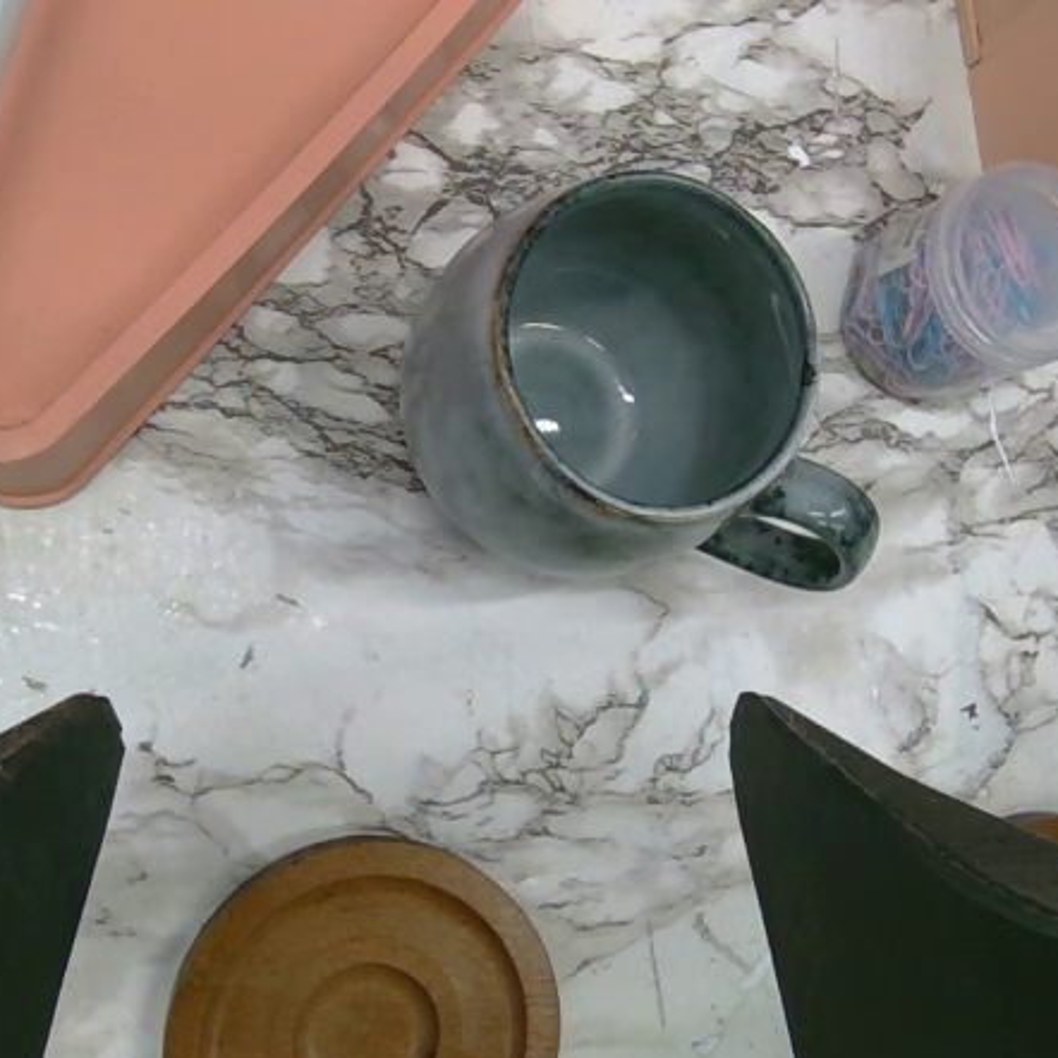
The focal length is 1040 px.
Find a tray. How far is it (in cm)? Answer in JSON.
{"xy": [197, 118], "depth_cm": 27.4}
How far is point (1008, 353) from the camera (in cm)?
29.8
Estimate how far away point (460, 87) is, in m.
0.311
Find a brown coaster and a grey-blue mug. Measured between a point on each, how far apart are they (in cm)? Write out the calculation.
Brown coaster: pixel (367, 994), depth ≈ 28.6 cm
Grey-blue mug: pixel (606, 388), depth ≈ 31.1 cm
Gap in the image plane ≈ 18.5 cm
Depth gap = 31.1 - 28.6 = 2.5 cm
Distance = √(gap in the image plane² + depth gap²) = √(18.5² + 2.5²) = 18.7 cm
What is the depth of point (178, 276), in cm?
26.6
